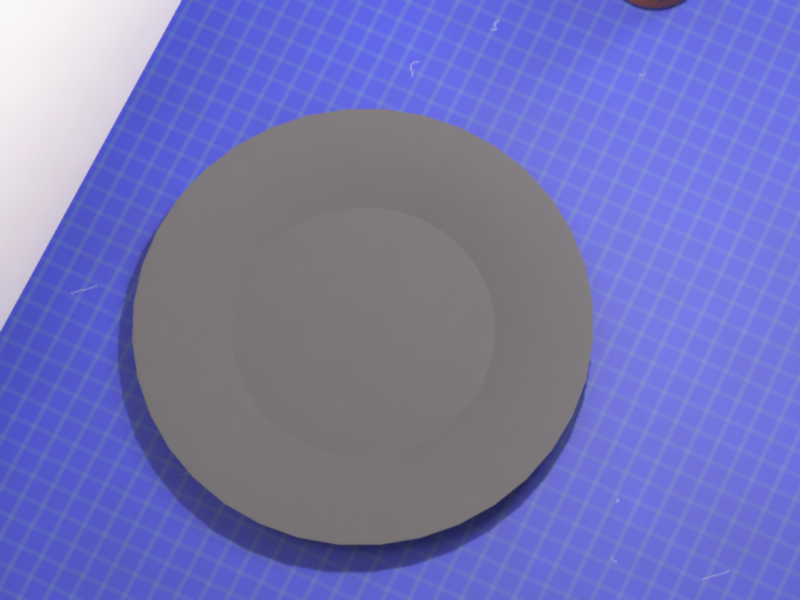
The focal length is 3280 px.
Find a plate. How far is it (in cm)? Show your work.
Location: (362, 326)
Edge pixels: (133, 327), (592, 327)
Size in the image = 592 - 133 = 459 px
Real size ≈ 23.2 cm
Depth = focal length * real size / size in the image = 3280 * 23.2 / 459 = 165.8 cm
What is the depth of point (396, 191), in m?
1.69
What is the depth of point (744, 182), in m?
1.69
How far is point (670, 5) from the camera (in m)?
1.72
